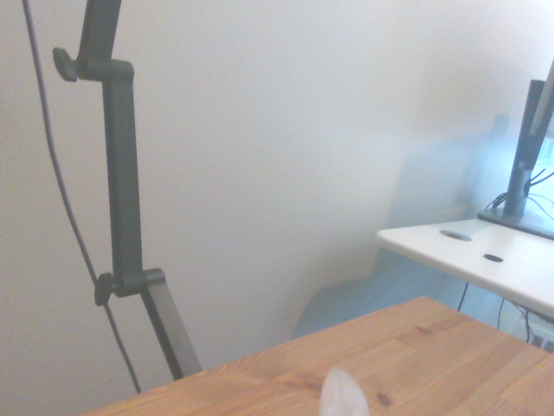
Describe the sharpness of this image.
The image is somewhat soft and grainy, with fine details lacking crispness.
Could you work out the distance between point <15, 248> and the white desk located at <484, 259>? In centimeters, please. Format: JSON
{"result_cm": 83.5}
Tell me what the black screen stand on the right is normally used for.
It is normally used to hold up a monitor or screen.
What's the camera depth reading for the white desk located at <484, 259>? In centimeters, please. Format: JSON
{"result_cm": 104.5}
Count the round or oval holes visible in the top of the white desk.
There are two holes visible in the white desktop.
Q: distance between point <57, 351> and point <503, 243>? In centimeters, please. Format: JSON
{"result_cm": 97.8}
